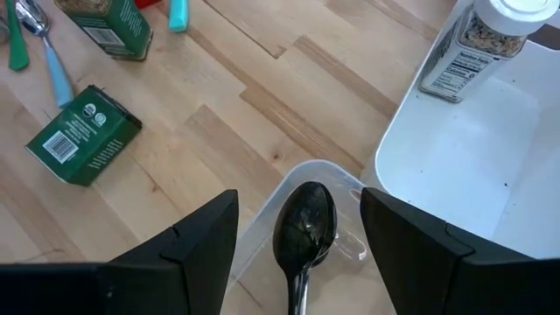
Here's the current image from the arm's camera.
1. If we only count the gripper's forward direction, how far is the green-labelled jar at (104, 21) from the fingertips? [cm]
17.9
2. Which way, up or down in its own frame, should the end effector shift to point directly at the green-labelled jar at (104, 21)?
up
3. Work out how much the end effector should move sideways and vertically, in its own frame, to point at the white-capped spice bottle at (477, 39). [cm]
13.1 to the right, 6.3 up
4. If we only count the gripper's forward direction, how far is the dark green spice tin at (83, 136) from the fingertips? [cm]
15.1
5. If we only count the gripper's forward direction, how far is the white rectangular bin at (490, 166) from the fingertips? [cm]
14.7
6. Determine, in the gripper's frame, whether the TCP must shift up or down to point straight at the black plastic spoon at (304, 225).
down
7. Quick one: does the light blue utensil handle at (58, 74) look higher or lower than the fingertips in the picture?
higher
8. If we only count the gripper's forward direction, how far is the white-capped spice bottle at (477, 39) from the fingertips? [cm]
12.3
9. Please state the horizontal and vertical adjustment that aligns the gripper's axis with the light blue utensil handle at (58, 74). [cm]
24.7 to the left, 3.1 up
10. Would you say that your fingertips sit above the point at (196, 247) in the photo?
yes
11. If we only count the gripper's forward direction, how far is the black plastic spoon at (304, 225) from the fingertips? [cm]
7.0
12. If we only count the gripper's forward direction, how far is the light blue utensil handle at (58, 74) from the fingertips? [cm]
21.7
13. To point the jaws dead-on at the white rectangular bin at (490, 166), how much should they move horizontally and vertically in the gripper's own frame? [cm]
18.5 to the right, 4.5 down
